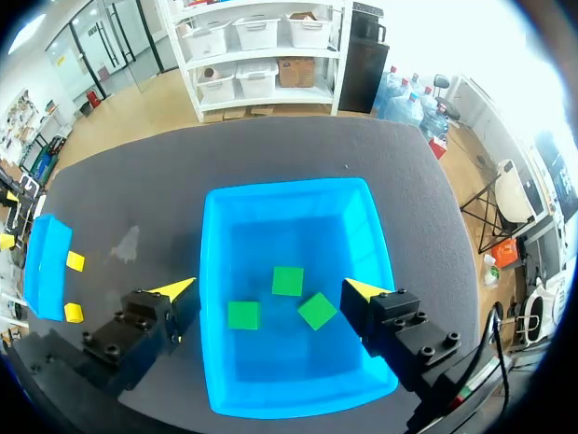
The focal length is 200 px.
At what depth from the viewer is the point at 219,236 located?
0.207 metres

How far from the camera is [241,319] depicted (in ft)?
0.600

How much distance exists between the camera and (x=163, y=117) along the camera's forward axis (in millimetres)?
1503

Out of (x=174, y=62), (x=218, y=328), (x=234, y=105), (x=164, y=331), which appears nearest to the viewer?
(x=164, y=331)

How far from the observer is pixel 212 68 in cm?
97.1

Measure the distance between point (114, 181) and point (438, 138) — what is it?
150.9 centimetres

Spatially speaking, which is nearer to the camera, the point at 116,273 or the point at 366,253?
the point at 366,253

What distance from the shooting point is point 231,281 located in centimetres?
21.7

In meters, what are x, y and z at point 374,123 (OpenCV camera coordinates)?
(0.177, -0.189, 0.345)

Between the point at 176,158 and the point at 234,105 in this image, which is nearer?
the point at 176,158

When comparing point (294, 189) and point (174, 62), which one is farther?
point (174, 62)

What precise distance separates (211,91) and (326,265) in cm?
149.0

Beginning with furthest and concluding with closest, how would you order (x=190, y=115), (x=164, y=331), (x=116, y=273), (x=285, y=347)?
1. (x=190, y=115)
2. (x=116, y=273)
3. (x=285, y=347)
4. (x=164, y=331)

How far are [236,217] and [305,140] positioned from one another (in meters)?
0.183

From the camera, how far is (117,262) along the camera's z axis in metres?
0.223

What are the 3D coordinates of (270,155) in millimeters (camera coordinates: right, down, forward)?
(-28, -98, 304)

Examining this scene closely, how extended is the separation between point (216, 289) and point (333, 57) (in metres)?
1.420

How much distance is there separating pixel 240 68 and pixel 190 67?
1.234 feet

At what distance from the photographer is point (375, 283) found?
17.3 centimetres

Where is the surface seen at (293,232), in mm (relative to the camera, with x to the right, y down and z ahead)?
(5, 20, 244)

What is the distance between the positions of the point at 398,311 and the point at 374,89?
168.0cm

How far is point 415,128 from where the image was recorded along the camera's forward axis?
34.9 centimetres

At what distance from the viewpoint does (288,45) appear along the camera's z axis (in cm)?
95.3
